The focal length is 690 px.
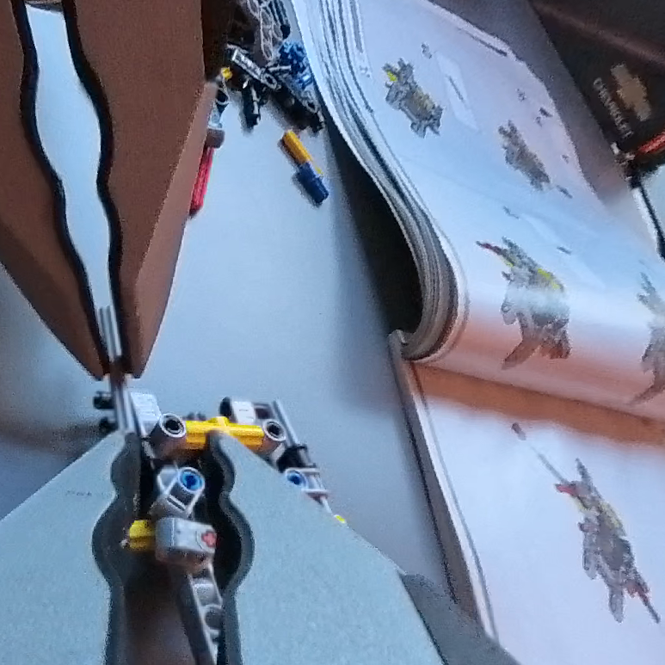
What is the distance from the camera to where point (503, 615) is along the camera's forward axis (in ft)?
0.767

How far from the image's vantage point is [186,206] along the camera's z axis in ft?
0.525

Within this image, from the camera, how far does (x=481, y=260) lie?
0.286m

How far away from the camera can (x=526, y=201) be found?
0.388 m

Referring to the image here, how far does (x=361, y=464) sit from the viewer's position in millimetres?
236

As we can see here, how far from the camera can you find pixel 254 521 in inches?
4.01

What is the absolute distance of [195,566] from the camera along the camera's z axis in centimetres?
14.5

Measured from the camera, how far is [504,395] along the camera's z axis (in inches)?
12.03

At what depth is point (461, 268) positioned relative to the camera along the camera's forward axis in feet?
0.898
